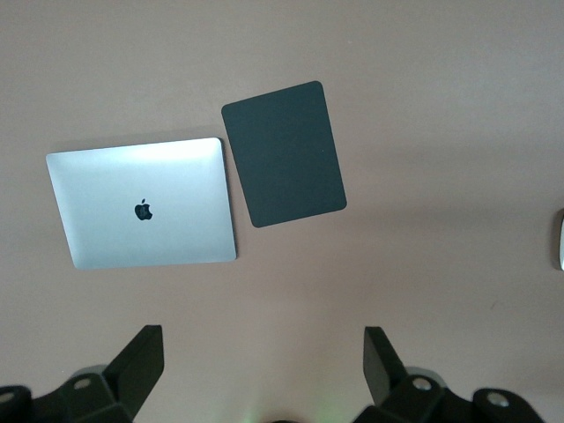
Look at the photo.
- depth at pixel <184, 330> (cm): 65
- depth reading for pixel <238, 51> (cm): 52
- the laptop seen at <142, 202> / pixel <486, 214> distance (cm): 58
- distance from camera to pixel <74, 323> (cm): 66
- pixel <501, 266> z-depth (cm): 58
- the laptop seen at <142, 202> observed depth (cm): 58
